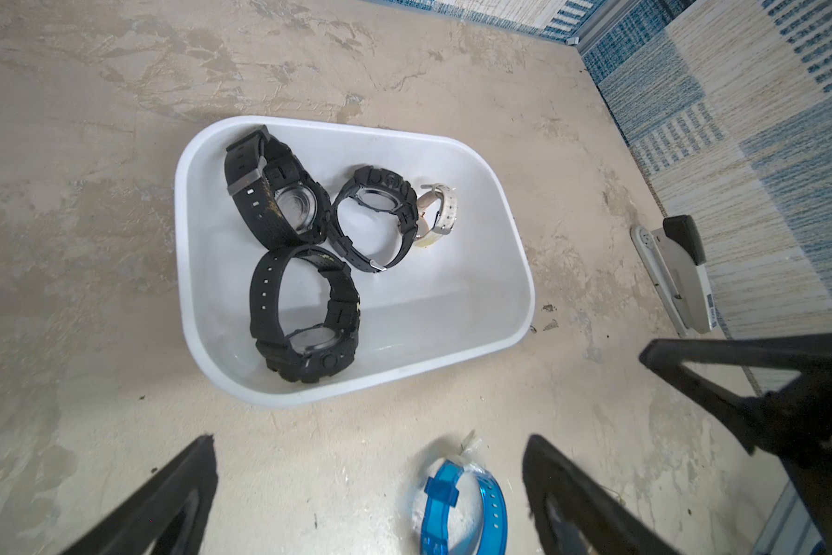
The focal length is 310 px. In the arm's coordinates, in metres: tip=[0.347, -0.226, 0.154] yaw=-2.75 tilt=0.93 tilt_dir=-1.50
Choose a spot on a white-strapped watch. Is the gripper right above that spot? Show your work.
White-strapped watch: pixel (437, 208)
Spot straight below the gripper: (294, 428)
Offset right in the picture ≈ 0.096 m
Offset up in the picture ≈ 0.155 m
Picture right, in the arm's axes = (cos(yaw), sin(yaw)) = (cos(-2.75), sin(-2.75)) = (-0.924, -0.382)
Picture up, in the arm's axes = (-sin(yaw), cos(yaw)) = (0.382, -0.924)
Move = offset right × picture right + offset up × picture up = 0.096 × (-0.924, -0.382) + 0.155 × (0.382, -0.924) = (-0.029, -0.180) m
New position = tip + move = (0.347, -0.226) + (-0.029, -0.180) = (0.318, -0.406) m
Length of the move = √((-0.029)² + (-0.180)²) = 0.182 m
Lined up (within 0.02 m)? 0.182 ≥ 0.02, so no
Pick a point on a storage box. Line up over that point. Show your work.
Storage box: pixel (447, 290)
Spot straight below the gripper: (294, 428)
Offset right in the picture ≈ 0.129 m
Offset up in the picture ≈ 0.106 m
Picture right, in the arm's axes = (cos(yaw), sin(yaw)) = (cos(-2.75), sin(-2.75)) = (-0.924, -0.382)
Picture up, in the arm's axes = (-sin(yaw), cos(yaw)) = (0.382, -0.924)
Move = offset right × picture right + offset up × picture up = 0.129 × (-0.924, -0.382) + 0.106 × (0.382, -0.924) = (-0.079, -0.147) m
New position = tip + move = (0.347, -0.226) + (-0.079, -0.147) = (0.268, -0.373) m
Length of the move = √((-0.079)² + (-0.147)²) = 0.167 m
Lined up to begin with (within 0.02 m)? 0.167 ≥ 0.02, so no
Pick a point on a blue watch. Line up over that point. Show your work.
Blue watch: pixel (442, 488)
Spot straight below the gripper: (294, 428)
Offset right in the picture ≈ 0.100 m
Offset up in the picture ≈ -0.036 m
Picture right, in the arm's axes = (cos(yaw), sin(yaw)) = (cos(-2.75), sin(-2.75)) = (-0.924, -0.382)
Picture up, in the arm's axes = (-sin(yaw), cos(yaw)) = (0.382, -0.924)
Move = offset right × picture right + offset up × picture up = 0.100 × (-0.924, -0.382) + (-0.036) × (0.382, -0.924) = (-0.106, -0.005) m
New position = tip + move = (0.347, -0.226) + (-0.106, -0.005) = (0.241, -0.231) m
Length of the move = √((-0.106)² + (-0.005)²) = 0.106 m
Lined up to begin with (within 0.02 m)? 0.106 ≥ 0.02, so no
